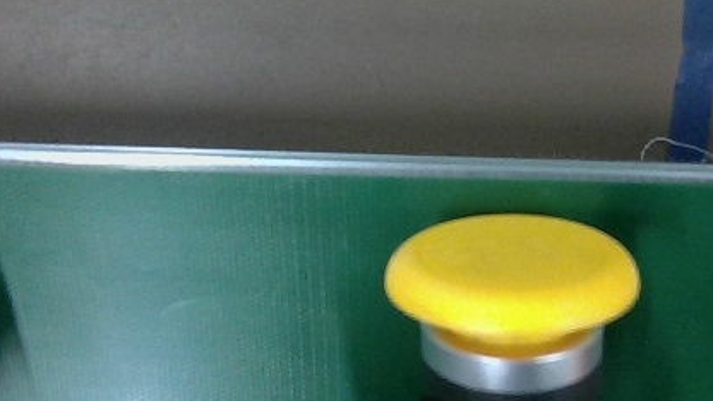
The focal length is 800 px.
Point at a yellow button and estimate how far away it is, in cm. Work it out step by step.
Pixel: (513, 283)
Opposite edges: (386, 285), (638, 285)
Apparent size = 638 - 386 = 252 px
True size ~ 4.3 cm
Distance = focal length * true size / apparent size = 800 * 4.3 / 252 = 13.7 cm
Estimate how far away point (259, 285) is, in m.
0.146
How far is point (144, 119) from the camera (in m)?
0.210
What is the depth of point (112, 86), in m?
0.208
